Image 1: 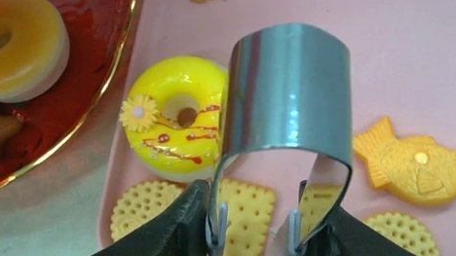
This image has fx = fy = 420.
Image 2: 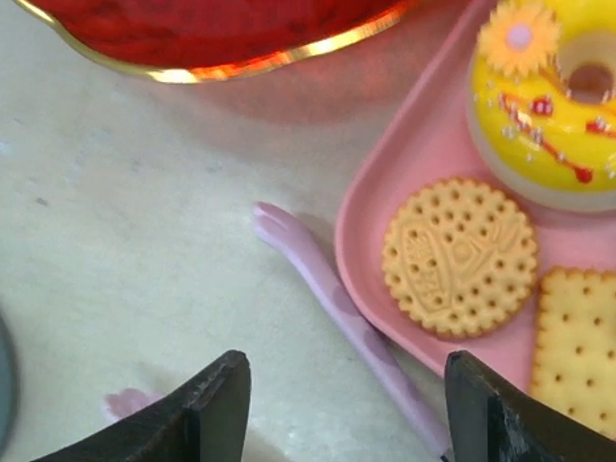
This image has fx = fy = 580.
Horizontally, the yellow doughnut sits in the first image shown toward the left.
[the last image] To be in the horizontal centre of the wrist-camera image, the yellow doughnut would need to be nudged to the left.
